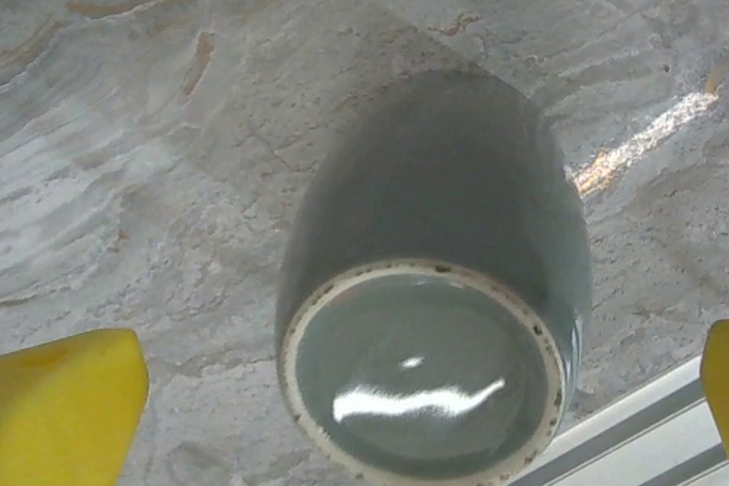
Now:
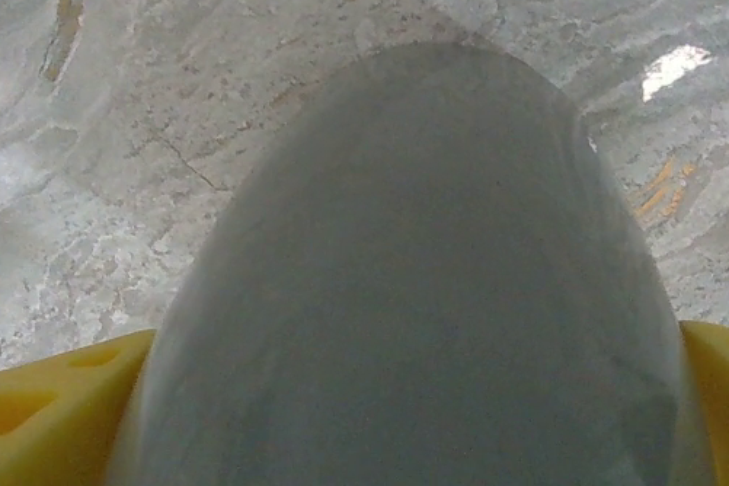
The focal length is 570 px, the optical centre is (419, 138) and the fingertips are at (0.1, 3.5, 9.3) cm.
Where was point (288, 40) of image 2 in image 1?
[347, 67]
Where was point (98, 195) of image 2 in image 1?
[209, 175]
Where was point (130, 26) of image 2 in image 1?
[243, 59]
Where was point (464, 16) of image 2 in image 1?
[463, 53]
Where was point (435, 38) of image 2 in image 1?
[443, 67]
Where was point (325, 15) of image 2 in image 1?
[371, 52]
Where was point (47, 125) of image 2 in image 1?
[180, 125]
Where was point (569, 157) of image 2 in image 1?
[532, 145]
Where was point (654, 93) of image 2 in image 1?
[588, 104]
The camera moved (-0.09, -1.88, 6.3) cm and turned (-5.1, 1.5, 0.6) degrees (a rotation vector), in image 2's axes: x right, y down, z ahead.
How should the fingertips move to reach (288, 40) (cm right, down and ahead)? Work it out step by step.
Match in image 1: (347, 67)
Lens distortion: small
Without the rotation = (347, 67) rotated by (5.1, -1.5, -0.6) degrees = (330, 15)
Parallax in x = 330 − 288 = 42 px
Pixels from centre = 330 − 419 = -89 px
Depth = (focal length × move right − pixels from centre × move ahead) ÷ parallax = (570 × (-0.09) − (-89) × 6.3) ÷ 42 = (-51.3 − (-560.7)) ÷ 42 = 509.4 ÷ 42 = 12.1 cm
Right of the camera = (x − centre x) × depth ÷ focal length = (288 − 419) × 12.1 ÷ 570 = -2.8 cm
Down from the camera = (y − centre y) × depth ÷ focal length = (40 − 138) × 12.1 ÷ 570 = -2.1 cm
From the fingertips = (right, down, depth) − fingertips = (-2.8, -2.1, 12.1) − (0.1, 3.5, 9.3) = (-2.9, -5.6, 2.8) cm
Would closing now pinch that exact spot? no
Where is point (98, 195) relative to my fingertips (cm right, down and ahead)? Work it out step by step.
Match in image 1: (209, 175)
Lens distortion: small
Without the rotation = (209, 175) rotated by (5.1, -1.5, -0.6) degrees = (192, 127)
Parallax in x = 192 − 98 = 94 px
Pixels from centre = 192 − 419 = -227 px
Depth = (focal length × move right − pixels from centre × move ahead) ÷ parallax = (570 × (-0.09) − (-227) × 6.3) ÷ 94 = (-51.3 − (-1430.1)) ÷ 94 = 1378.8 ÷ 94 = 14.7 cm
Right of the camera = (x − centre x) × depth ÷ focal length = (98 − 419) × 14.7 ÷ 570 = -8.3 cm
Down from the camera = (y − centre y) × depth ÷ focal length = (195 − 138) × 14.7 ÷ 570 = 1.5 cm
From the fingertips = (right, down, depth) − fingertips = (-8.3, 1.5, 14.7) − (0.1, 3.5, 9.3) = (-8.4, -2.0, 5.4) cm
Would closing now pinch that exact spot? no
